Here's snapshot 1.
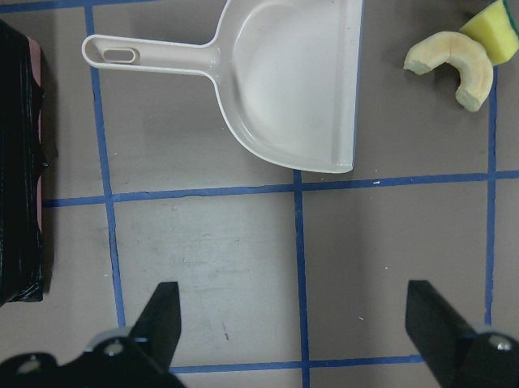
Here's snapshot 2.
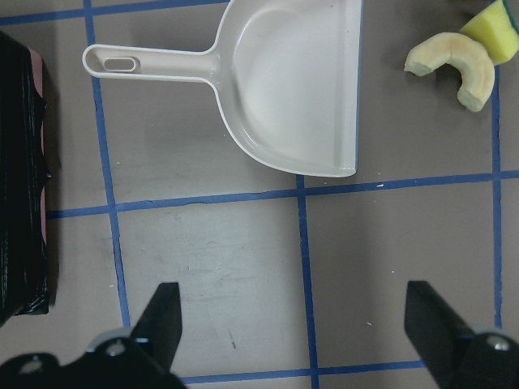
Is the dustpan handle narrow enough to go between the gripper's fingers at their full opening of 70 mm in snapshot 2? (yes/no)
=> Yes.
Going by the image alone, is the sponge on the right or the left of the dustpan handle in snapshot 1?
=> Right.
